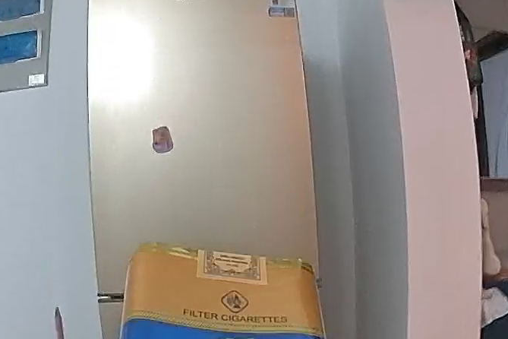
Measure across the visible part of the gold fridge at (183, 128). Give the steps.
Actual span: about 51.3 cm
Edge pixels: (89, 136), (308, 119)
Apparent span = sqrt((308 - 89)^2 + (136 - 119)^2) = 220 px
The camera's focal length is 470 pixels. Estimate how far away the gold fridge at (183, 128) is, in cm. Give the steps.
Distance = focal length * actual span / apparent span = 470 * 51.3 / 220 = 109.6 cm
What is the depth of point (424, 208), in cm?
114.7
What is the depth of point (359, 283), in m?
1.562
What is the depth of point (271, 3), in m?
1.042
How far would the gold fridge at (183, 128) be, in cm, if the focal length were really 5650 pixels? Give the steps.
Distance = focal length * actual span / apparent span = 5650 * 51.3 / 220 = 1317.5 cm
